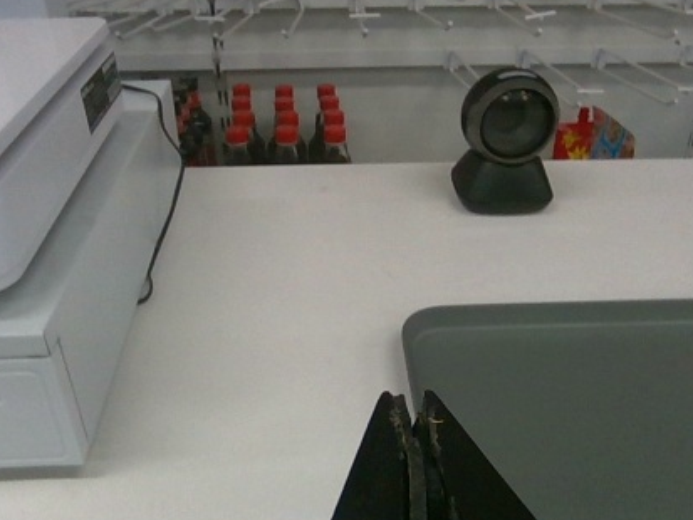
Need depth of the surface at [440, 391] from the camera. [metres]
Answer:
Close to 0.441 metres.
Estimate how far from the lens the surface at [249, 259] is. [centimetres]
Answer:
Estimated at 58.8 centimetres.
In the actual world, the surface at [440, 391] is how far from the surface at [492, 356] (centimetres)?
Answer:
About 5.4 centimetres.
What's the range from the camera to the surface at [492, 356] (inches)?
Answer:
Its depth is about 18.6 inches.
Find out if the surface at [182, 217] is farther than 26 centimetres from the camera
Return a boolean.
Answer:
true
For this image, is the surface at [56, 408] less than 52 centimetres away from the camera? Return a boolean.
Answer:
true
